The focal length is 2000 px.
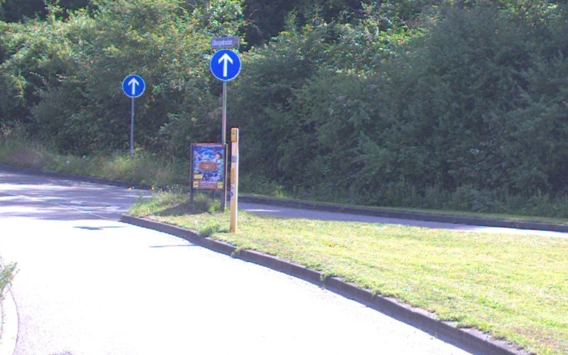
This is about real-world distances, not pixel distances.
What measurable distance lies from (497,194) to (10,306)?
27.9m

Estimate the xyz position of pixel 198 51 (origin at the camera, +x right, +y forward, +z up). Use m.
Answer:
(-2.27, 53.25, 3.34)

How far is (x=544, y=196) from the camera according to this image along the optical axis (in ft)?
148

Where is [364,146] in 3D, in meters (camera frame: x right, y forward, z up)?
(1.91, 47.16, 0.74)

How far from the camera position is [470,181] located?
151 ft

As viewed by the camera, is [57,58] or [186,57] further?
[57,58]

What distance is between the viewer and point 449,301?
21.1 meters

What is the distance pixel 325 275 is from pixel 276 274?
1932 mm

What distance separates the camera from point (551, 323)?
1908cm

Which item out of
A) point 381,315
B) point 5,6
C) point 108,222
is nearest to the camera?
point 381,315

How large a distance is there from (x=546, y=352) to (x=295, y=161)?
3435cm

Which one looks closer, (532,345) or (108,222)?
(532,345)

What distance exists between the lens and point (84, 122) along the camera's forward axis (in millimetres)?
58239

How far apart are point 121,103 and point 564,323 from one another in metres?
40.4

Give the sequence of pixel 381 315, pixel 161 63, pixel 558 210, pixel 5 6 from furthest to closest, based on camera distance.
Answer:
pixel 5 6 > pixel 161 63 > pixel 558 210 > pixel 381 315

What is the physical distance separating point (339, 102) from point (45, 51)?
17195mm

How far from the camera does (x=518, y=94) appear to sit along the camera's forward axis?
45960 millimetres

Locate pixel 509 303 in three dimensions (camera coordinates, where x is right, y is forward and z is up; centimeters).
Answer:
(239, 2101, -133)

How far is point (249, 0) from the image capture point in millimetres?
57083

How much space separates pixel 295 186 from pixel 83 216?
993 cm

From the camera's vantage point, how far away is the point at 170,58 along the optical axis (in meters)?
52.8

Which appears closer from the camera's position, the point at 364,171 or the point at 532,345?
the point at 532,345

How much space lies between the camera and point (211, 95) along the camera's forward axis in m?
55.0
